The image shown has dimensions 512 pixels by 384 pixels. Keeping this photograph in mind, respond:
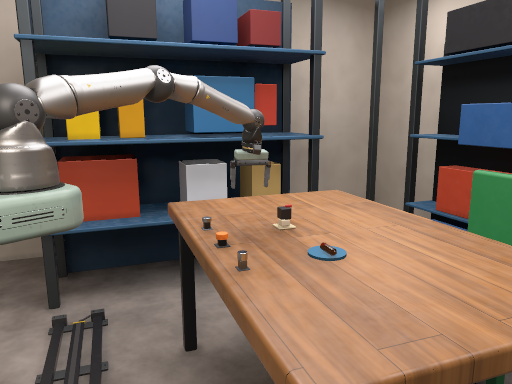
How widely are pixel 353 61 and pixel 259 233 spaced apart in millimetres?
3046

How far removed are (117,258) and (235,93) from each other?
1465 millimetres

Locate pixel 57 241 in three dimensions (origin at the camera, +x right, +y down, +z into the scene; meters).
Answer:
(-1.364, 0.340, 2.767)

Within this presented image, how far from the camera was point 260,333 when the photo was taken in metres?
0.741

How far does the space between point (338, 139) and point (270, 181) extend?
4.604 ft

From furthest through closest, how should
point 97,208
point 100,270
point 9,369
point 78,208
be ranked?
point 100,270, point 97,208, point 9,369, point 78,208

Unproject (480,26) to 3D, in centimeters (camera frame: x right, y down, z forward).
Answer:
(130.3, -96.1, 233.6)

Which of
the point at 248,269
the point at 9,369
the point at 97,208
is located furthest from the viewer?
the point at 97,208

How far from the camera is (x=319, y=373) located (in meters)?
0.620

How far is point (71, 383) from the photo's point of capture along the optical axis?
5.447 feet

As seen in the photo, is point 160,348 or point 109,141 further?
point 109,141

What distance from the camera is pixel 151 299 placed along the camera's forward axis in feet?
8.132

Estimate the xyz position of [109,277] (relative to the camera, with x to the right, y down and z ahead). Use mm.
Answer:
(-1026, 599, 2819)

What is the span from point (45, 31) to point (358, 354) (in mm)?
2724

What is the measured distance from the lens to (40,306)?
2395mm

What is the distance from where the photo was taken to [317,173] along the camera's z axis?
2.801 m

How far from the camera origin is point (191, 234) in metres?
1.354

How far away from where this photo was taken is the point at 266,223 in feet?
4.857

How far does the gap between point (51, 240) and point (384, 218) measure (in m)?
1.823

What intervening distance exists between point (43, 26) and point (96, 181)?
104.8cm

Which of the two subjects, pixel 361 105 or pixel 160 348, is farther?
pixel 361 105

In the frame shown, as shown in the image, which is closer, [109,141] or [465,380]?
[465,380]

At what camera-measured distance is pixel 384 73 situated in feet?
12.830
